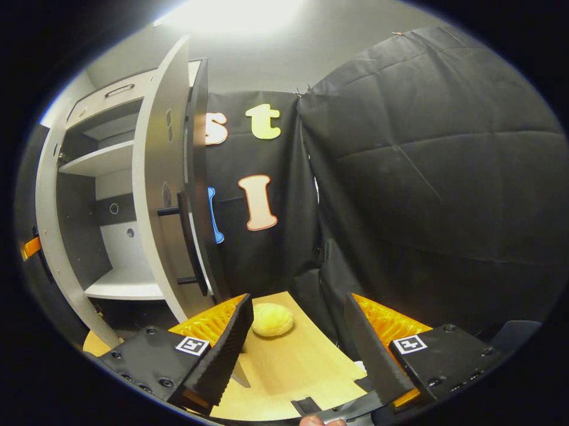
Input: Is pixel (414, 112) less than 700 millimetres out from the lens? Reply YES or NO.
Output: YES
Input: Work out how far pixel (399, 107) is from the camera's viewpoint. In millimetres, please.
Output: Maybe 447 millimetres.
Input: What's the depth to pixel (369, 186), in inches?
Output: Somewhere near 26.0 inches.
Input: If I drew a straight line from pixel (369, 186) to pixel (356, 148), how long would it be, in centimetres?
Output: Somewhere around 18.1 centimetres.
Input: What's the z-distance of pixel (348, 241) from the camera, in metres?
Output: Its depth is about 0.850 metres.
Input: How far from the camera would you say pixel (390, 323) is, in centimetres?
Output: Somewhere near 8.1 centimetres.
